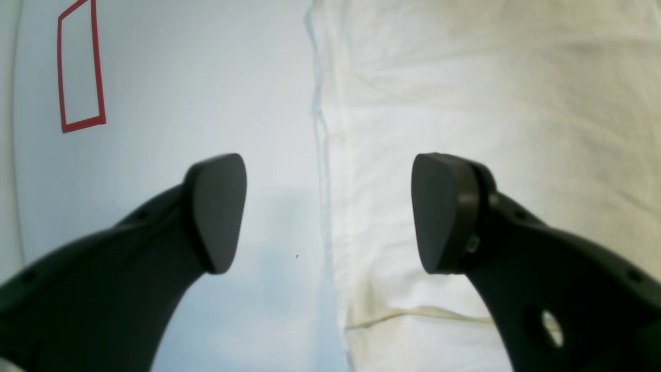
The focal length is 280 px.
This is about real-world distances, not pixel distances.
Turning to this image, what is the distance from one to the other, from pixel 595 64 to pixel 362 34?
5.98 inches

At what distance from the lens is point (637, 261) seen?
0.527 feet

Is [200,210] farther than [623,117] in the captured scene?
No

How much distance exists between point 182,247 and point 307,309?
189mm

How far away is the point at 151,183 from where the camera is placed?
0.311 m

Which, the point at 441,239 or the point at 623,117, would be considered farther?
the point at 623,117

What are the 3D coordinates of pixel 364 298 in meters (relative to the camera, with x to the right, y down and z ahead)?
(0.023, 0.087, 0.223)

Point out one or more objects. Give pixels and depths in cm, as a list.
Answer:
- T-shirt [465, 129]: 19.3 cm

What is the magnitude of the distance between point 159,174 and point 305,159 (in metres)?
0.180

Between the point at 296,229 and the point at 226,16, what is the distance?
21.2 cm

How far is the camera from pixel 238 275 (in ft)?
0.885

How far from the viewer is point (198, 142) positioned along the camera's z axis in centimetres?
28.3

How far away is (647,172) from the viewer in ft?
0.519

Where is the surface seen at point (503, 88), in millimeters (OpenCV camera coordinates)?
(110, -66, 184)

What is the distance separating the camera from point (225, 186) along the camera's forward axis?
0.095m

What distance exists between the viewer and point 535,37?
0.578 feet

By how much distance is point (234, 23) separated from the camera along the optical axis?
0.860 ft

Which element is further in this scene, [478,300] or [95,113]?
[95,113]
